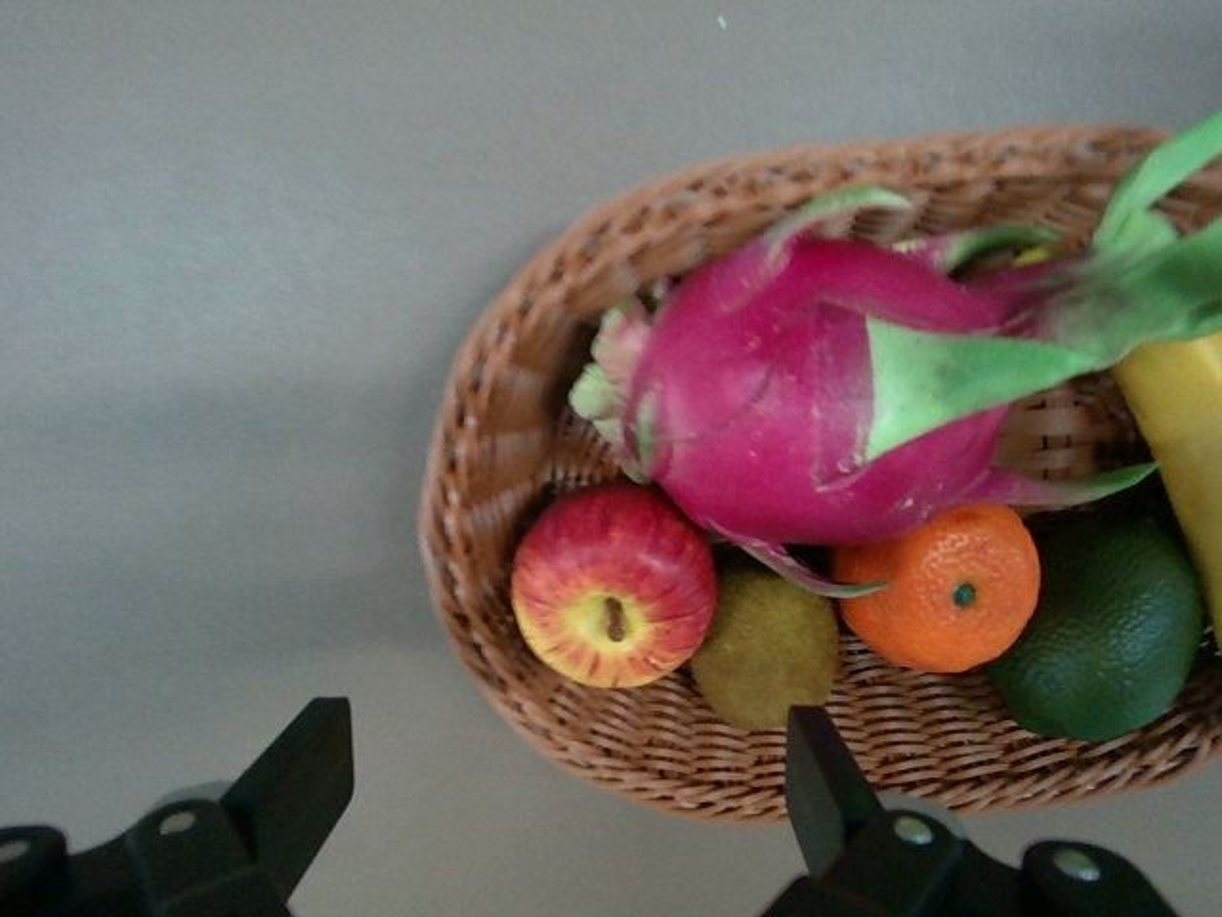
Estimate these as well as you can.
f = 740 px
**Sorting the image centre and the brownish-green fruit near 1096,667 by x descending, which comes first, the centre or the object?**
the object

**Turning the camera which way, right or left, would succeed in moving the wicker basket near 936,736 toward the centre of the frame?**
right

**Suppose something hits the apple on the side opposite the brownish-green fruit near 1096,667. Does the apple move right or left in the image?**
right

